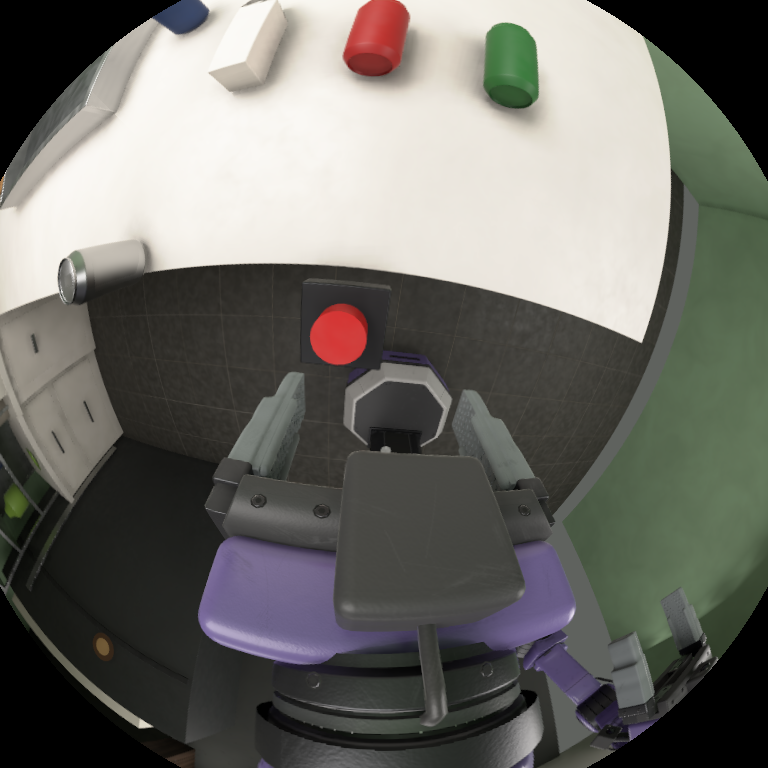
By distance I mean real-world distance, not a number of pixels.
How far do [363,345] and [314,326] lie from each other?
0.048 metres

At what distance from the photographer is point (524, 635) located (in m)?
0.034

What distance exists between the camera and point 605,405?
1.518 m

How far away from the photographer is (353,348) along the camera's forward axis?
23.8 centimetres

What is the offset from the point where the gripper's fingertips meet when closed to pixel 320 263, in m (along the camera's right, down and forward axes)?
(-0.068, -0.141, 0.099)

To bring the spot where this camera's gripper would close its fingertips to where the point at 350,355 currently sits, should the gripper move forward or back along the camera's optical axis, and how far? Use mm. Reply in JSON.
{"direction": "forward", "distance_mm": 83}

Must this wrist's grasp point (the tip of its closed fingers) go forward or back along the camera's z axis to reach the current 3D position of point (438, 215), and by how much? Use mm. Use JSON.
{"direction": "forward", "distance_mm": 76}

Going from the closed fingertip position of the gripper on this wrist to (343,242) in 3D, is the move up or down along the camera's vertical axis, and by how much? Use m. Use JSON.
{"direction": "up", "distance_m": 0.160}

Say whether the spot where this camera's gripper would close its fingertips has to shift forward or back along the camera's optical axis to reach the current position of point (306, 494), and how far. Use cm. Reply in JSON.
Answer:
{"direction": "back", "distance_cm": 9.2}

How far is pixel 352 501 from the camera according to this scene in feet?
0.141

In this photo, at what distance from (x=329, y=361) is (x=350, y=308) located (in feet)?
0.177

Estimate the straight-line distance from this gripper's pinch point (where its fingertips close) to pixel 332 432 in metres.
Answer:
1.422

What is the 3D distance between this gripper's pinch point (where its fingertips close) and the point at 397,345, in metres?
1.124

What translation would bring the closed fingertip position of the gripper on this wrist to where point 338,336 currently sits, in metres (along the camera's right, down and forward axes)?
(-0.040, -0.053, 0.073)

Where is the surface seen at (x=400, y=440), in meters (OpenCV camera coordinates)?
(0.073, 0.252, 1.145)

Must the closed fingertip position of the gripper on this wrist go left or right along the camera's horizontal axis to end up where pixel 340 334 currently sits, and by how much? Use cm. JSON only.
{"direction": "left", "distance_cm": 3.8}

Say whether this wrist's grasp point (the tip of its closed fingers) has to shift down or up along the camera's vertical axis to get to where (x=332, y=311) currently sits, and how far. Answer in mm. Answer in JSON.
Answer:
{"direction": "up", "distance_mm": 74}

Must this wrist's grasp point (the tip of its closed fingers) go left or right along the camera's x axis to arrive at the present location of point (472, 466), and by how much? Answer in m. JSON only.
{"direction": "right", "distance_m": 0.020}

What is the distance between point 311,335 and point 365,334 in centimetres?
5.0

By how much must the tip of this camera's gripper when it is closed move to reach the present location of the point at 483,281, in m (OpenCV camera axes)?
(0.115, -0.128, 0.112)
